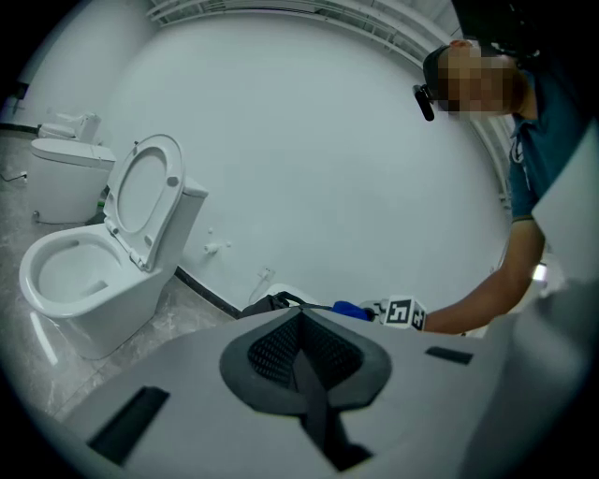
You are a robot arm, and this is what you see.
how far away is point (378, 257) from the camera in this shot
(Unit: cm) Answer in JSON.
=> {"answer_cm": 83.0}
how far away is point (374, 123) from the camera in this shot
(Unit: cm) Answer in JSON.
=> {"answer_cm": 70.3}
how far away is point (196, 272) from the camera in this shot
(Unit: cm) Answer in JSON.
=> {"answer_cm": 84.5}
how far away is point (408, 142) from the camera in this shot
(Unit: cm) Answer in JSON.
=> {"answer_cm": 71.9}
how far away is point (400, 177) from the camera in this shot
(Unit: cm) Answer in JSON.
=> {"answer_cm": 75.8}
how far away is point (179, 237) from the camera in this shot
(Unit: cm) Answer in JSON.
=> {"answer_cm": 43.8}
